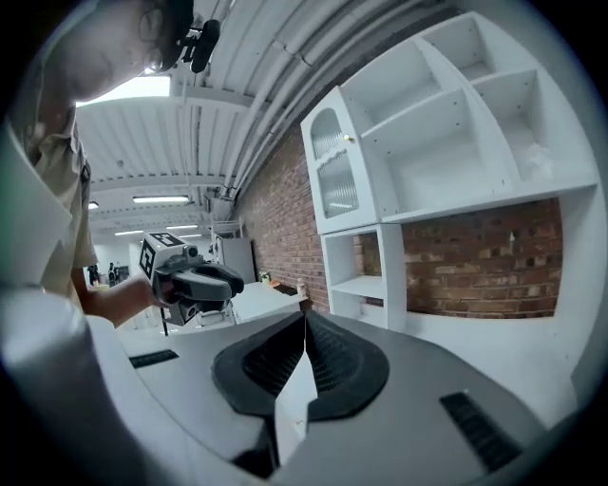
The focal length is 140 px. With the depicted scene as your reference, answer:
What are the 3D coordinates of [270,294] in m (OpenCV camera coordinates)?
(-0.393, 0.596, 1.514)

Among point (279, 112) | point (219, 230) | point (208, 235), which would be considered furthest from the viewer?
point (208, 235)

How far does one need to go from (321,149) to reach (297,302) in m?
1.197

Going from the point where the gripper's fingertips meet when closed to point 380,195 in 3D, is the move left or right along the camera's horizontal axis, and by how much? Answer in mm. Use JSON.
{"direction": "right", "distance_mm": 276}

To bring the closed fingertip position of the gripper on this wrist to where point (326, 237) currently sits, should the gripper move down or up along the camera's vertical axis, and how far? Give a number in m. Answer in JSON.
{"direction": "up", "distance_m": 0.070}

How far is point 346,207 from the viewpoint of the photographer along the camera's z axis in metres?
0.545

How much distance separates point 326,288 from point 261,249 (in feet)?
4.675

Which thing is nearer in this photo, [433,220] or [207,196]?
[433,220]

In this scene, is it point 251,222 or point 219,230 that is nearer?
point 251,222

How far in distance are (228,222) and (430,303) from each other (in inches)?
139.92

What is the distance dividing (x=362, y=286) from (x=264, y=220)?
1.767 metres

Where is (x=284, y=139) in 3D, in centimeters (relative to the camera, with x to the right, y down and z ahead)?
(-24.6, -119.8, 145.6)

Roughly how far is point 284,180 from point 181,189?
2858 mm

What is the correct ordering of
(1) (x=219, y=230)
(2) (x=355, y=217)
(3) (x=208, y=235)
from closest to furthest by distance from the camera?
(2) (x=355, y=217)
(1) (x=219, y=230)
(3) (x=208, y=235)

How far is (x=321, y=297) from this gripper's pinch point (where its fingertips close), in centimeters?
118.6

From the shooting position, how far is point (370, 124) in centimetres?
55.3

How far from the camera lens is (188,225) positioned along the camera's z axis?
3.975 m

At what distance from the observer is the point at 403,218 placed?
38.8 centimetres

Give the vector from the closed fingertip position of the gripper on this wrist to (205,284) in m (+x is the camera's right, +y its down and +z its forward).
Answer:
(-0.131, 0.007, 0.064)

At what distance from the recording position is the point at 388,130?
1.289ft

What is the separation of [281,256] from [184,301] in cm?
152.1

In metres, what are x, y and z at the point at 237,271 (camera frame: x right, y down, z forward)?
(-1.177, 0.534, 2.329)

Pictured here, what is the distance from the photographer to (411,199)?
53.3cm

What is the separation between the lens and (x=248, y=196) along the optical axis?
8.755ft

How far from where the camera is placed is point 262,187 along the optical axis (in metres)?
2.032

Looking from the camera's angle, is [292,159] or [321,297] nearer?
[321,297]

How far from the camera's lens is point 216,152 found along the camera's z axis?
195.7cm
